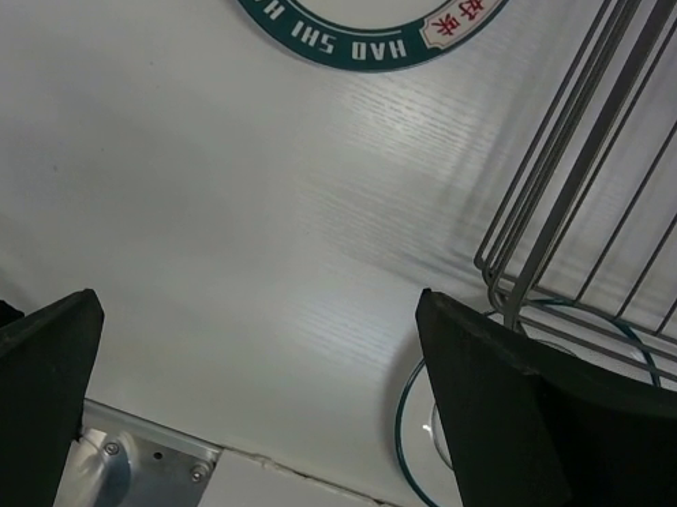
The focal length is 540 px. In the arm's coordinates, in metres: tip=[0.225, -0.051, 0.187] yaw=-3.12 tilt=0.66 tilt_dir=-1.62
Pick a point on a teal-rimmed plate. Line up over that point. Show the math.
Teal-rimmed plate: pixel (378, 48)
Where the gripper would land: (253, 200)
Error right in the image ≈ 0.072 m
Error up in the image ≈ 0.087 m
Image right, in the arm's axes = (cos(yaw), sin(yaw)) = (cos(-3.12), sin(-3.12)) = (-1.000, -0.022)
Image up, in the arm's axes = (-sin(yaw), cos(yaw)) = (0.022, -1.000)
Move = error right · image right + error up · image up = 0.072 · (-1.000, -0.022) + 0.087 · (0.022, -1.000) = (-0.070, -0.089) m
Goal = tip + move = (0.225, -0.051) + (-0.070, -0.089) = (0.155, -0.140) m
Distance to move = √((-0.070)² + (-0.089)²) = 0.113 m
Lined up before moving (within 0.02 m)? 0.113 ≥ 0.02, so no
